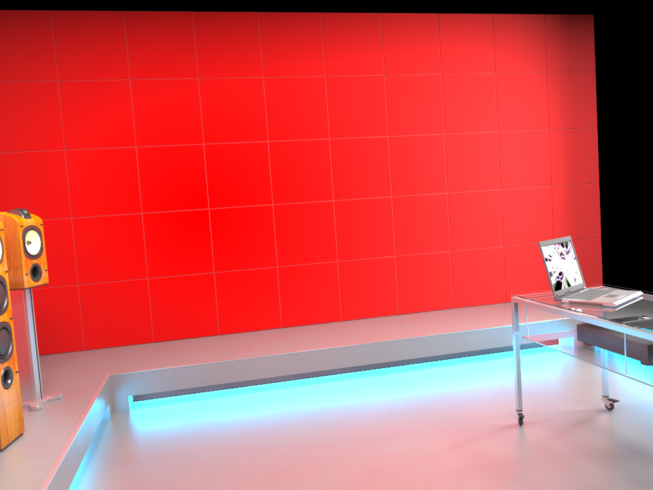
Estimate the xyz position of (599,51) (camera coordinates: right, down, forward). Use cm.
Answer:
(242, -171, 502)

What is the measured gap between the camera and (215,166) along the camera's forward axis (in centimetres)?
440

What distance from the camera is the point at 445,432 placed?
293 cm

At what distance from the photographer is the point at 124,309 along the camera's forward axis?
4.30 meters

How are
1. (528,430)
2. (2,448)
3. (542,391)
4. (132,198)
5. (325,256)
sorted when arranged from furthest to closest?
(325,256) > (132,198) > (542,391) > (528,430) > (2,448)

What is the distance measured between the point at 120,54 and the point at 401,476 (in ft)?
11.5

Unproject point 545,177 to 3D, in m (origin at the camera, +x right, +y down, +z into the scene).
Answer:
(1.95, -0.60, 5.03)

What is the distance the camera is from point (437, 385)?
3.68 m

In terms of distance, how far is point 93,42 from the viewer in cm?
415

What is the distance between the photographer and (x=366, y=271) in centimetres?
471

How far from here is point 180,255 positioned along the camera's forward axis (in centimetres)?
437

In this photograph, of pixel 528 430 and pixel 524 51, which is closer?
pixel 528 430

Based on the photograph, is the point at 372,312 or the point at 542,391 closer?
the point at 542,391

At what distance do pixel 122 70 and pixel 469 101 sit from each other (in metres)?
2.81

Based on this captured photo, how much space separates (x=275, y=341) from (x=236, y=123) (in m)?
1.71

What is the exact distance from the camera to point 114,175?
4233mm

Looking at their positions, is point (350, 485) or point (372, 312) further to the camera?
point (372, 312)

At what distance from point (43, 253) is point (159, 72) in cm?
182

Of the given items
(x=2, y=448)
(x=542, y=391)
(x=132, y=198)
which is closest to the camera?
(x=2, y=448)

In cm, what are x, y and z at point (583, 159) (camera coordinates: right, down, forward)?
(232, -77, 510)

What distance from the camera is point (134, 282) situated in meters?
4.31

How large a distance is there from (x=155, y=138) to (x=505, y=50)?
9.92 feet

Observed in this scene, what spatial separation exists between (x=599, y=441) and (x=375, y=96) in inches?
120
